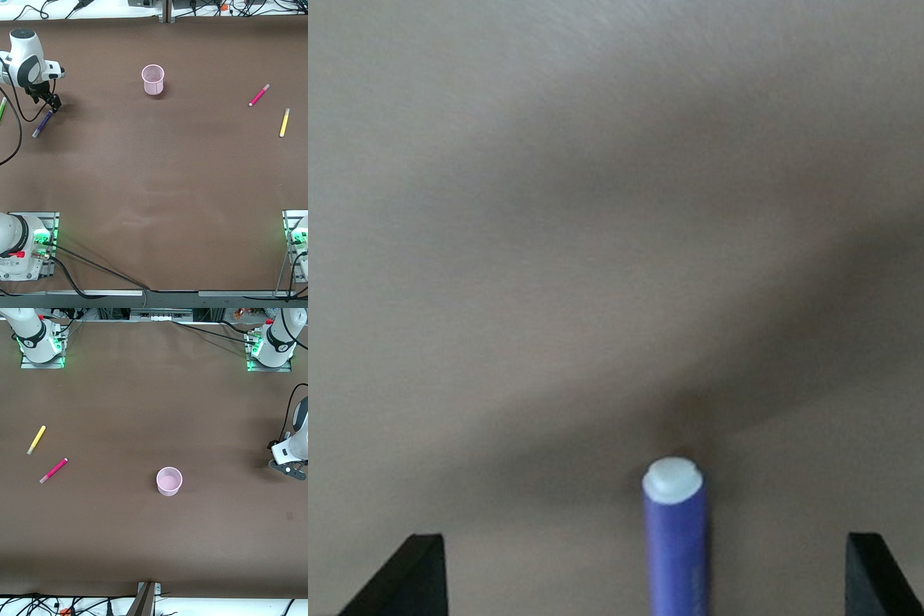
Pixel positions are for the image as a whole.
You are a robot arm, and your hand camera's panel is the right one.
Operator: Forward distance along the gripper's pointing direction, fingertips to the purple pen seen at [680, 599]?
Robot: 20 mm
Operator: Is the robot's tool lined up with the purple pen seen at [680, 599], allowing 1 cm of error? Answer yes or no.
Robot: No
